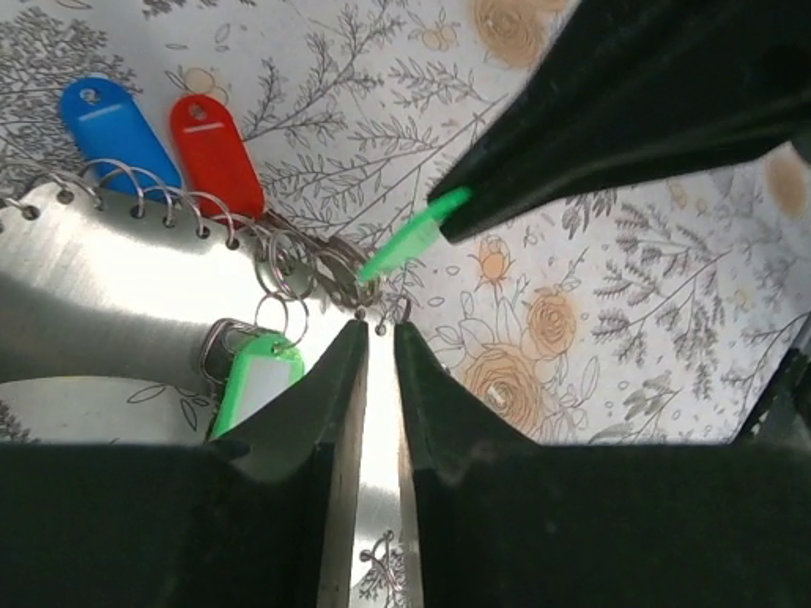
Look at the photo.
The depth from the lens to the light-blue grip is 19.2 cm.
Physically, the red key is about 4.4 cm in length.
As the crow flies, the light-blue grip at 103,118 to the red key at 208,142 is 3.3 cm.
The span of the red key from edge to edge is 2.1 cm.
